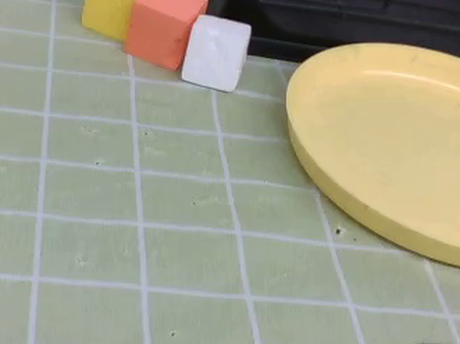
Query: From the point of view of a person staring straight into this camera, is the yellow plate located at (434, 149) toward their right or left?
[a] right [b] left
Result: [b]
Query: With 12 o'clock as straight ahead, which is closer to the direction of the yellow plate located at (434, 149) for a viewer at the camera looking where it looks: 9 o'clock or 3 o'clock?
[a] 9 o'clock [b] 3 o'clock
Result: [b]
